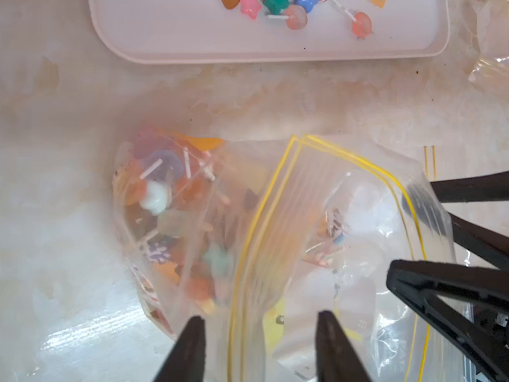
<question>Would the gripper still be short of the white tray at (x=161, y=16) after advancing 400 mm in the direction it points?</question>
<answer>no</answer>
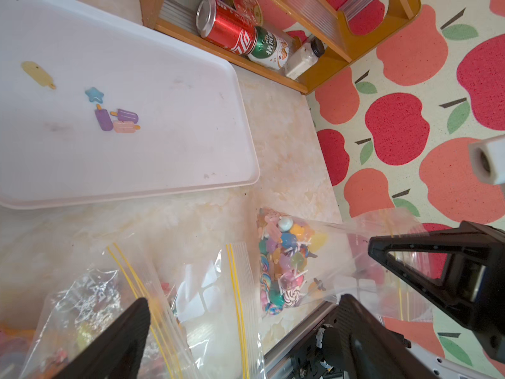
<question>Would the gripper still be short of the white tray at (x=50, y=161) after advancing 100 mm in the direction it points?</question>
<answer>yes</answer>
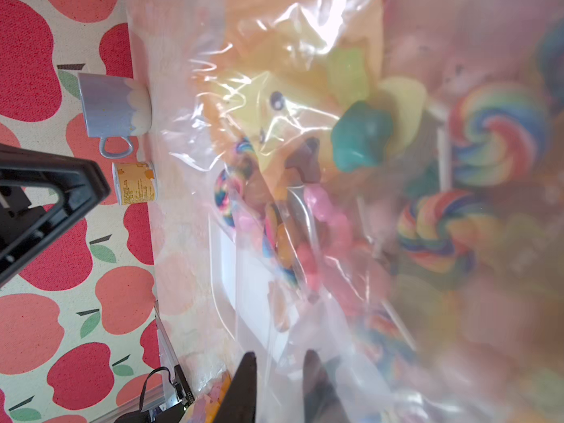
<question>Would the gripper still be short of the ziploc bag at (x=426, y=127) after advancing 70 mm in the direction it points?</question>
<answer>no</answer>
